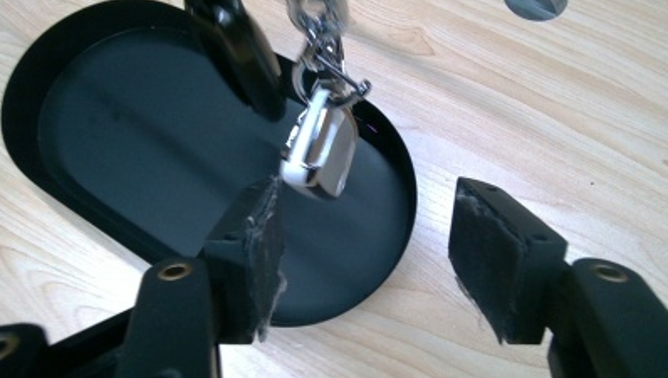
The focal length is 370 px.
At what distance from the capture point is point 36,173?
0.825 ft

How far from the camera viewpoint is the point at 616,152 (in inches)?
9.70

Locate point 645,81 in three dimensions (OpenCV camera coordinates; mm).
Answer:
(226, -78, 261)

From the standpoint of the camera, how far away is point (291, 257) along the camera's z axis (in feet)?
0.77

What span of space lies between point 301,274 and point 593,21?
0.960 feet

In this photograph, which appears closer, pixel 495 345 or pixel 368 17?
pixel 495 345

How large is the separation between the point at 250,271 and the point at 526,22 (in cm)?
30.5

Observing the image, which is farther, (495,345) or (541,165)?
(541,165)

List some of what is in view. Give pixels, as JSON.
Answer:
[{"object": "small grey disc", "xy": [534, 2]}, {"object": "charm", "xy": [319, 152]}]

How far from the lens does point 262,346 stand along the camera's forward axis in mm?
221

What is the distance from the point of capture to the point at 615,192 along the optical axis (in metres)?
0.24

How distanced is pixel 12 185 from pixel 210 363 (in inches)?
12.01

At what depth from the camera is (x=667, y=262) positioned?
0.731ft

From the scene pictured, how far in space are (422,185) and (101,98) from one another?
24.8 centimetres

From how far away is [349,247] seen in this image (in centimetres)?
23.4

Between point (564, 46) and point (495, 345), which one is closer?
point (495, 345)

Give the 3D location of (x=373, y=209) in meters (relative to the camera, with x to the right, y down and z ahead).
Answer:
(0.026, 0.013, 0.241)

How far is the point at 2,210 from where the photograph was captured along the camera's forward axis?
25.9 cm
